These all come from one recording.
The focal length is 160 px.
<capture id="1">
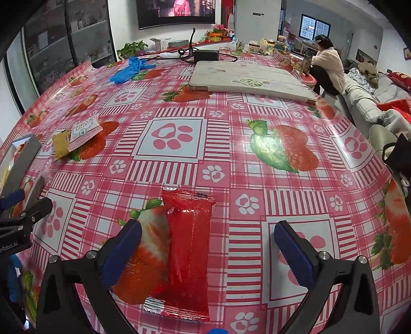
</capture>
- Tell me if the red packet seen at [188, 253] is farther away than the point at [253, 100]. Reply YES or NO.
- NO
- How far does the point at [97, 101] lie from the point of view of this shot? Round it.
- Maybe 0.25 meters.
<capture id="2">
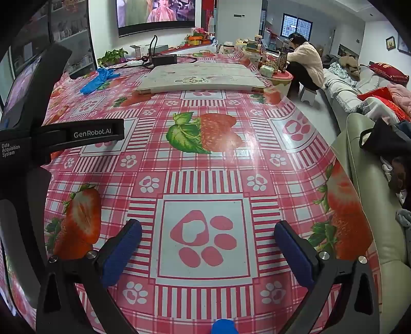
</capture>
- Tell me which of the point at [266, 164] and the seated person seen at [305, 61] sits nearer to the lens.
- The point at [266, 164], by the look of it.
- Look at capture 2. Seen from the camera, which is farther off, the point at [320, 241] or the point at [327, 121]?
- That's the point at [327, 121].
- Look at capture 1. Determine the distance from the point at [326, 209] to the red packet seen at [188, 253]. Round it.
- I'd say 0.13 meters.
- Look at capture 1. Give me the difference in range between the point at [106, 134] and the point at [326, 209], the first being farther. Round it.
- About 0.06 meters further away.
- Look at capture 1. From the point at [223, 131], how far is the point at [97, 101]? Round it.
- Somewhere around 0.28 meters.
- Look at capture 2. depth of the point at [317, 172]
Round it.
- Estimated at 0.13 meters.
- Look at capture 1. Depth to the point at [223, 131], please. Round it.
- I'd estimate 0.17 meters.
